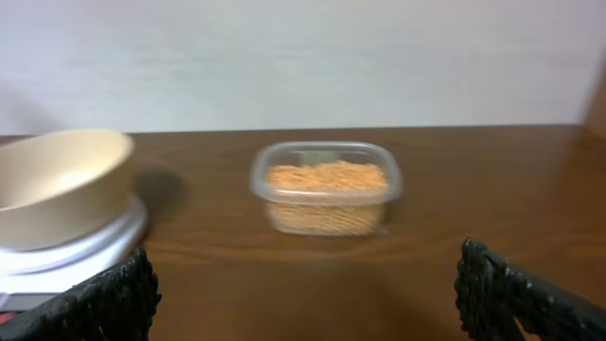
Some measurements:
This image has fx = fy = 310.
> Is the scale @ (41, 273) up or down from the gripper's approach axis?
Down.
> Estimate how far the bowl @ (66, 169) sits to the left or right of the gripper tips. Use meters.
Left by 0.290 m.
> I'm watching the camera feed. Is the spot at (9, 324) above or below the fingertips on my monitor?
Below.
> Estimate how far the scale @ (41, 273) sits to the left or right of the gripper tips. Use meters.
Left by 0.247 m.
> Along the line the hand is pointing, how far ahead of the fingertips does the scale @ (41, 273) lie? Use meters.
0.149 m.
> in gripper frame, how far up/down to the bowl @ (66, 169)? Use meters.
Down by 0.085 m.
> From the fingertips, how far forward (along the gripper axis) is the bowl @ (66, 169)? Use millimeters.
268 mm.
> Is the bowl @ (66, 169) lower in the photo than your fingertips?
No.
